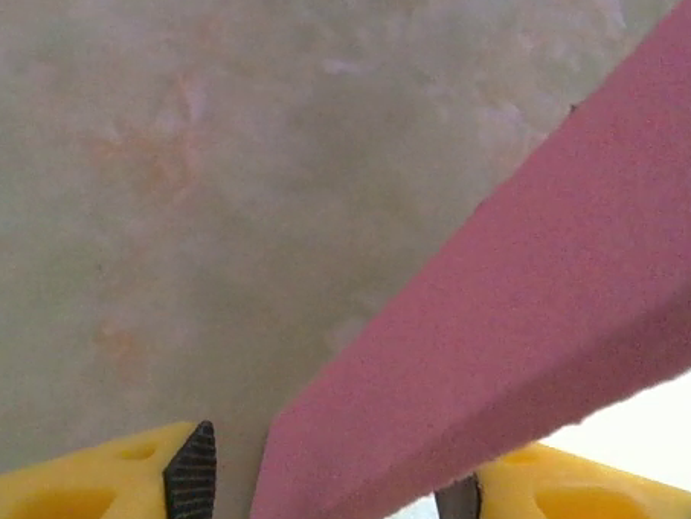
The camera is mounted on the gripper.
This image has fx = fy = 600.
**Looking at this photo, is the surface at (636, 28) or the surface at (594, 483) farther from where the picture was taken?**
The surface at (636, 28).

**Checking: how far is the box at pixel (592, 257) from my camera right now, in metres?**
0.058 m.

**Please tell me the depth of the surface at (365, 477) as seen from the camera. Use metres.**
0.079 m.

